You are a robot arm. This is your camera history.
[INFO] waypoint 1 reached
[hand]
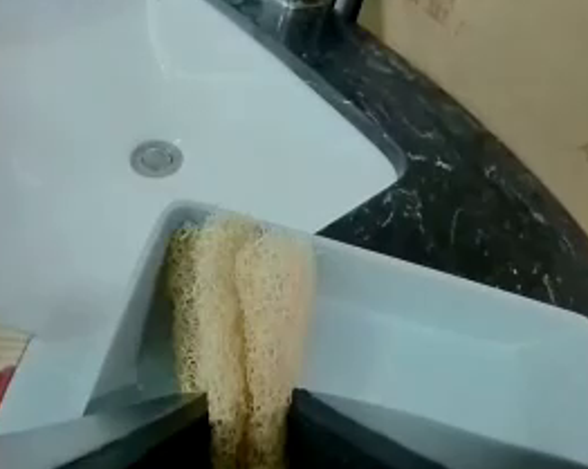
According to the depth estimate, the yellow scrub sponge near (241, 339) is 3.9in from the camera.
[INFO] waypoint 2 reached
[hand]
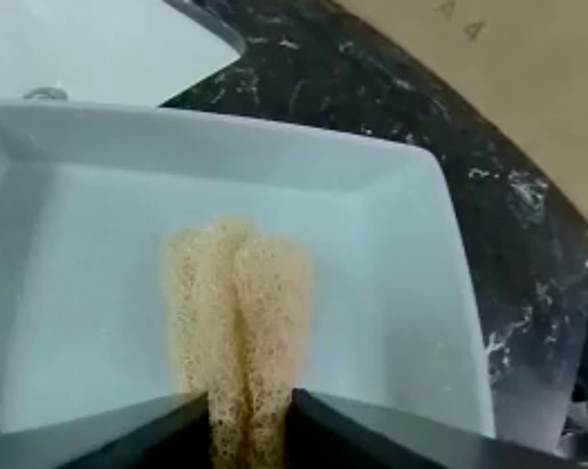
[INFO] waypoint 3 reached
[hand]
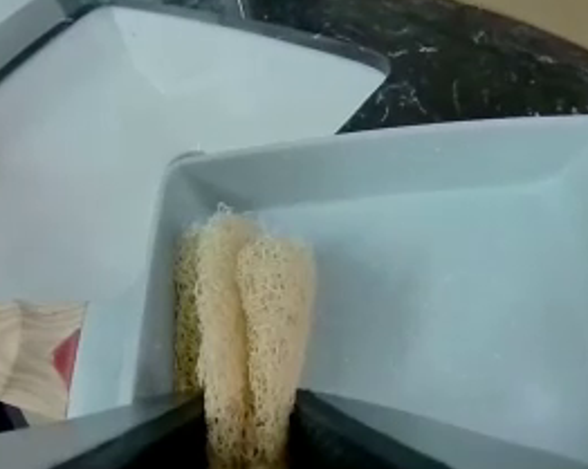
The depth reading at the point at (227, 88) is 13.0in.
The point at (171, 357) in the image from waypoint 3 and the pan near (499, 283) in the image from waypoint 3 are 5.2in apart.
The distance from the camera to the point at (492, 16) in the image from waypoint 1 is 8.5in.
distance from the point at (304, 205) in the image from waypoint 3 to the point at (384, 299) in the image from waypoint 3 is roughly 2.1in
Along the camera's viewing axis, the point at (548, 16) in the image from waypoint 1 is 7.2in out.
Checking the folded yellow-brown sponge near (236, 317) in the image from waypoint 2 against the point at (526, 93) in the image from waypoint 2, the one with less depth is the folded yellow-brown sponge near (236, 317) in the image from waypoint 2.
